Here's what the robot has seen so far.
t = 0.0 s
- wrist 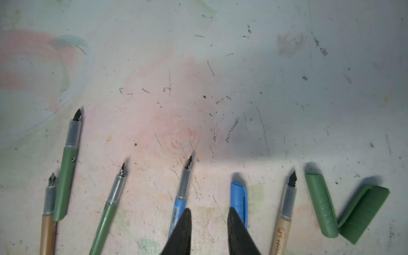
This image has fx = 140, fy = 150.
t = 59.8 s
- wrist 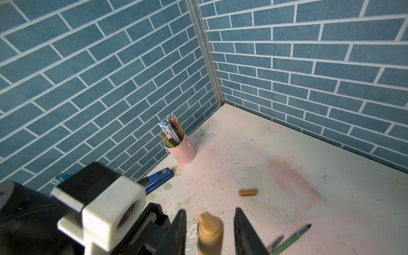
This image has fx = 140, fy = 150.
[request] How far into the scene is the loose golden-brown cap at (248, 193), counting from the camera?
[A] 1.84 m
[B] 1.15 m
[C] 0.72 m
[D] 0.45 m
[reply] D
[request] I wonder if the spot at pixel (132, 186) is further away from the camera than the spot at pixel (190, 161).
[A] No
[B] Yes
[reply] A
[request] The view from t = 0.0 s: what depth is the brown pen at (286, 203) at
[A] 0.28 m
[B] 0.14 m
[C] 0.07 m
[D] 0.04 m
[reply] B
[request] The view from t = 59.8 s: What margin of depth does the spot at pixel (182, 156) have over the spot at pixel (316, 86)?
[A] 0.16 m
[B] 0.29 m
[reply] A
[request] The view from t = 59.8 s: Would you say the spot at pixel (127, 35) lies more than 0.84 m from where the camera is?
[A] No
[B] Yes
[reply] A
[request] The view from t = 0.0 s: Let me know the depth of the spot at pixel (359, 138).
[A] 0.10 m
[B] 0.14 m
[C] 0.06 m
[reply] B
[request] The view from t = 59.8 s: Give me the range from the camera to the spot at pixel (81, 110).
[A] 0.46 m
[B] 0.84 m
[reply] A
